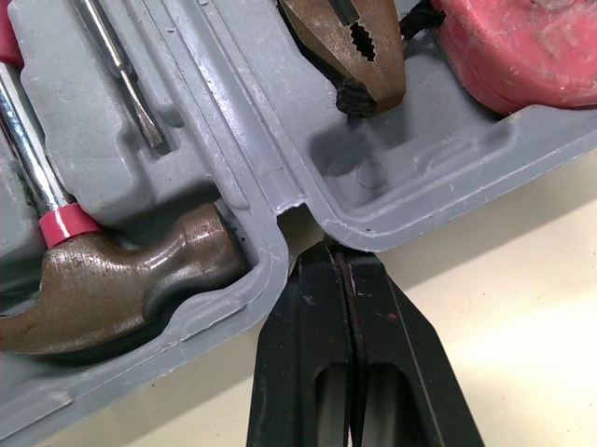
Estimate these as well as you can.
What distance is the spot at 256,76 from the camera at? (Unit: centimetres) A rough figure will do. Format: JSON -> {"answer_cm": 9}
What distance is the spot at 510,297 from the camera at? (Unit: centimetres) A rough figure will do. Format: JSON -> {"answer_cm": 10}
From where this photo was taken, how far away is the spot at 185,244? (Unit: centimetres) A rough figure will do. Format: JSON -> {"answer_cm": 9}
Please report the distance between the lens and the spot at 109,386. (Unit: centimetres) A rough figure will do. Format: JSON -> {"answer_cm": 8}
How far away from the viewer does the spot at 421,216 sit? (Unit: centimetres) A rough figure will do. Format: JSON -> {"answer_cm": 8}
